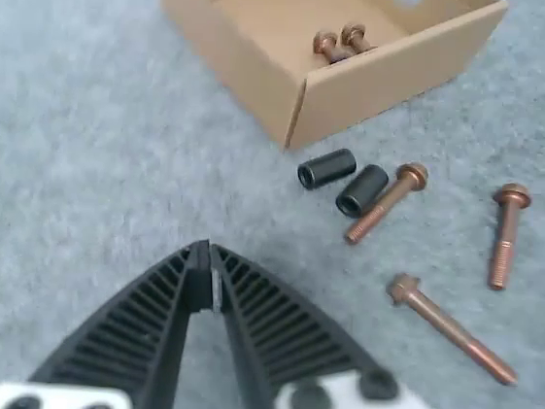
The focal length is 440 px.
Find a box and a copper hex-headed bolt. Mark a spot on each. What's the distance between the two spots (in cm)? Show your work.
Box: pixel (250, 5), depth ~ 40.1 cm
Copper hex-headed bolt: pixel (353, 33), depth ~ 36.4 cm
Gap across the image ~ 9.2 cm
Depth gap = 40.1 - 36.4 = 3.7 cm
Total distance = sqrt(gap across the image**2 + depth gap**2) = sqrt(9.2**2 + 3.7**2) = 9.9 cm
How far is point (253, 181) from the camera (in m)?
0.284
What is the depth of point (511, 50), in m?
0.401
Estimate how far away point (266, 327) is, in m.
0.094
